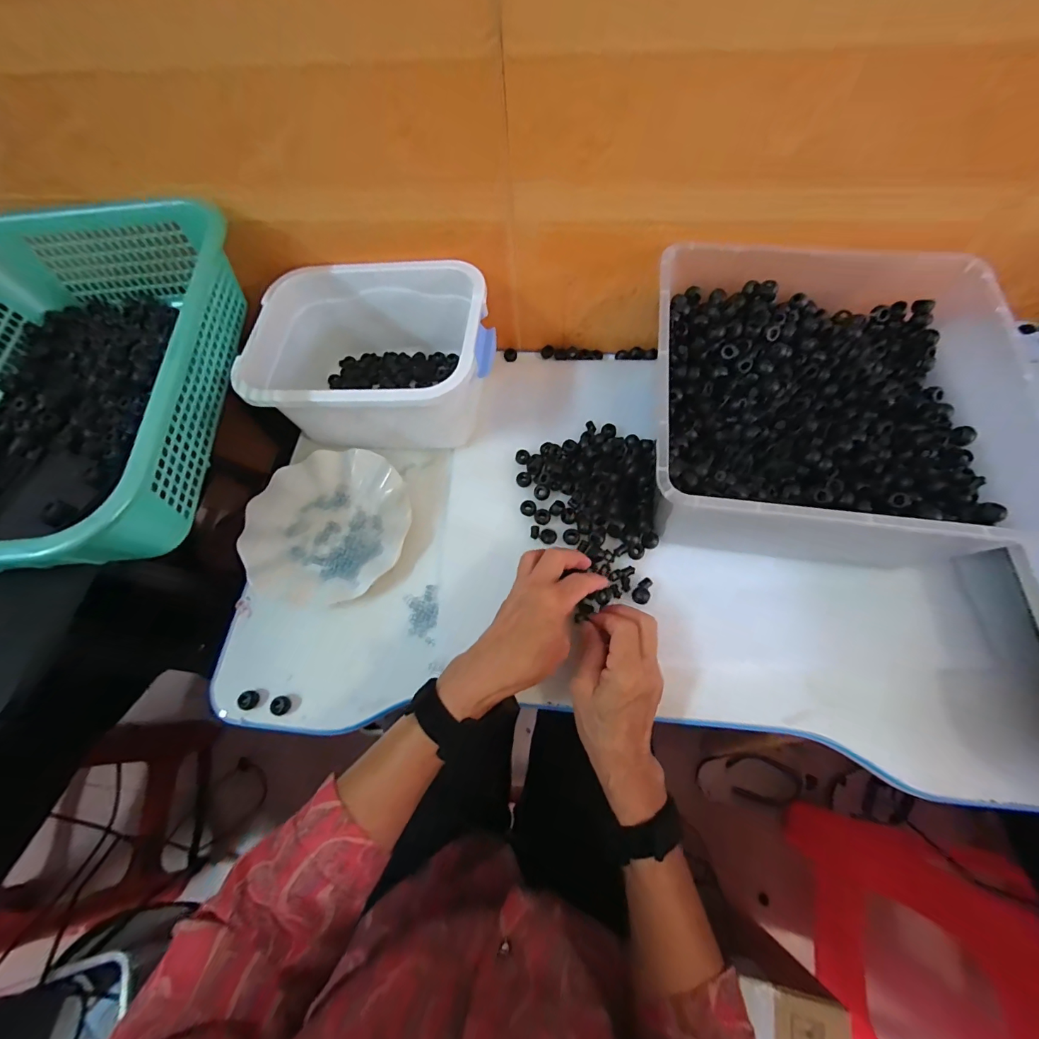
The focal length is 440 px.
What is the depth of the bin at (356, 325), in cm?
50.7
